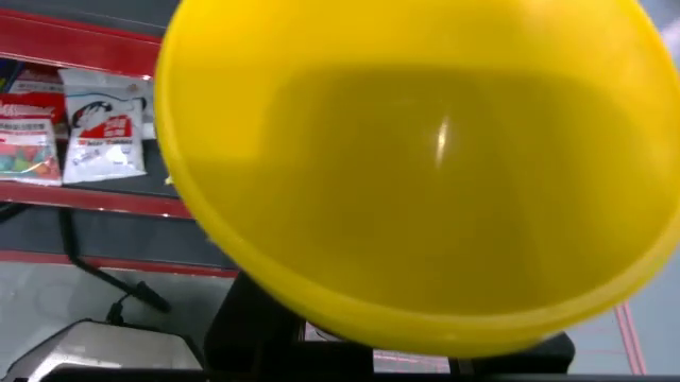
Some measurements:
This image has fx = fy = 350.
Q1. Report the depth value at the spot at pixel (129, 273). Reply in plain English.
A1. The depth is 104 cm.

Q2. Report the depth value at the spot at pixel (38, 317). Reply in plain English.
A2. The depth is 97 cm.

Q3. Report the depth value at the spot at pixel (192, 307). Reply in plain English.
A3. The depth is 104 cm.

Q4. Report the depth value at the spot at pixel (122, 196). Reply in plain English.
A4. The depth is 65 cm.

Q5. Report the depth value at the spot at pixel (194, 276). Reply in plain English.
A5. The depth is 106 cm.

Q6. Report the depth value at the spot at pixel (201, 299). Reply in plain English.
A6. The depth is 105 cm.

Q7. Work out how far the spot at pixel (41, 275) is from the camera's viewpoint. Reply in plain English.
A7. The depth is 99 cm.

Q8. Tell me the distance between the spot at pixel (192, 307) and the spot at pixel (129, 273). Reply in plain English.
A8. My estimate is 22 cm.

